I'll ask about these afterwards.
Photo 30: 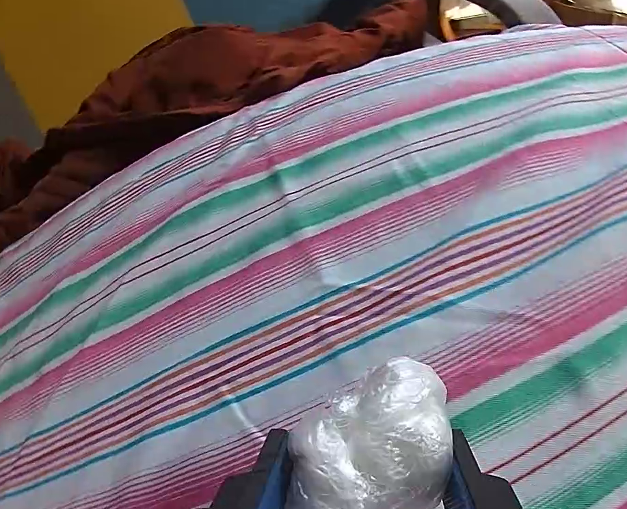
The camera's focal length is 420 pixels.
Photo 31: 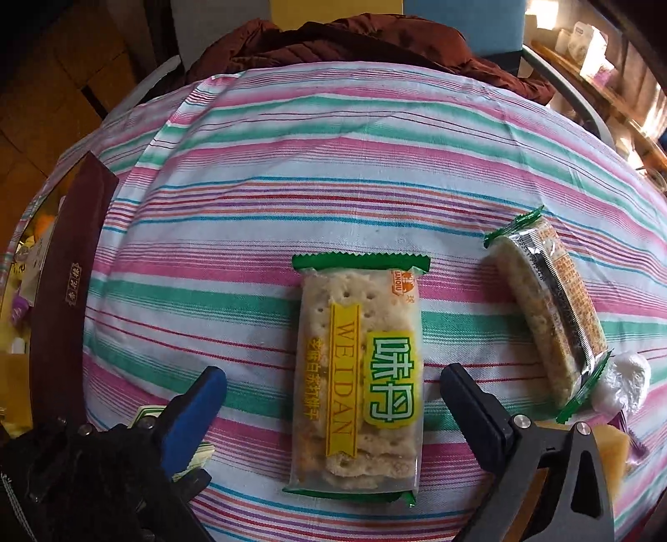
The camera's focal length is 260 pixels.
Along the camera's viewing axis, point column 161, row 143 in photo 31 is 19.1 cm out.
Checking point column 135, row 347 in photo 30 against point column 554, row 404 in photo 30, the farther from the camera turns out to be point column 135, row 347 in photo 30.
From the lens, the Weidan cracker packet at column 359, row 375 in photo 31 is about 9.1 cm away.
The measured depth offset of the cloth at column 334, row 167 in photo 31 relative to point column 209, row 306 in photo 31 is 2.3 cm.
